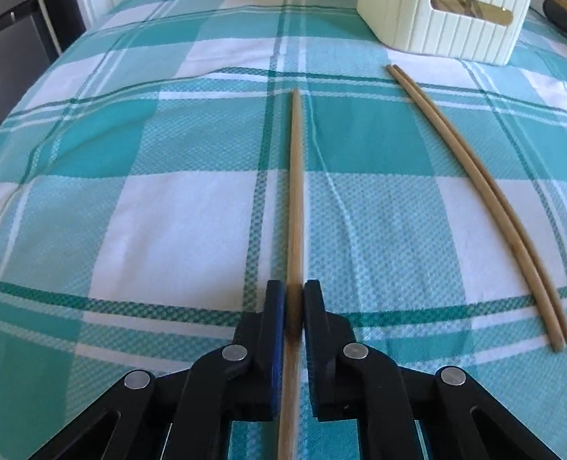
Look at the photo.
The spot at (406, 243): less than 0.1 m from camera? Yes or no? No
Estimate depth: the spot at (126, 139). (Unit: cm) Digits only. 18.1
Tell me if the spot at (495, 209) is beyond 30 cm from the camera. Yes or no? No
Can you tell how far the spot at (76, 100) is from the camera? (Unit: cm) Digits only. 21.4
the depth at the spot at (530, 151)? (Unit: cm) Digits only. 17.4
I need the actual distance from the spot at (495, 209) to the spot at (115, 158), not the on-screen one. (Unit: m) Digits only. 0.225
